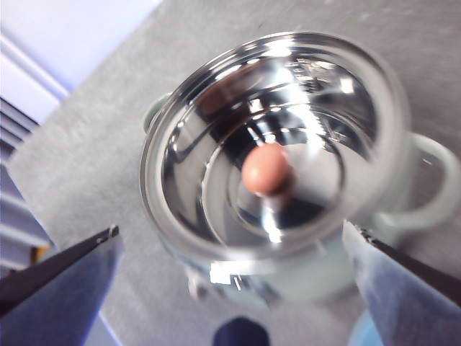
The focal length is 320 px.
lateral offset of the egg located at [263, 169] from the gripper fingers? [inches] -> Right by 1.1 inches
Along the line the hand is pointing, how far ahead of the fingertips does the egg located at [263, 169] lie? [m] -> Approx. 0.180 metres
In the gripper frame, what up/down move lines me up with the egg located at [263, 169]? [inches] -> Down by 1.5 inches
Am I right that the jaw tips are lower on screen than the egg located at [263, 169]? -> Yes
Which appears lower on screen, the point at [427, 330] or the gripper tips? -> The point at [427, 330]
